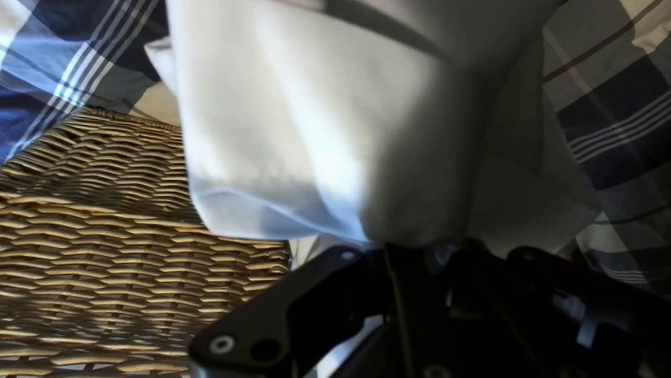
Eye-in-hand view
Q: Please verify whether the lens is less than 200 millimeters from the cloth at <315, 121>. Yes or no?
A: yes
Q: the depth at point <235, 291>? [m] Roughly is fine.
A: 0.40 meters
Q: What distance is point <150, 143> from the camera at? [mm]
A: 531 millimeters
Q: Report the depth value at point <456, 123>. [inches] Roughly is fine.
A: 5 inches
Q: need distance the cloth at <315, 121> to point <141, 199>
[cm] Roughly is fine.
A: 39 centimeters
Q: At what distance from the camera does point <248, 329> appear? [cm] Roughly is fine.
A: 9 centimeters
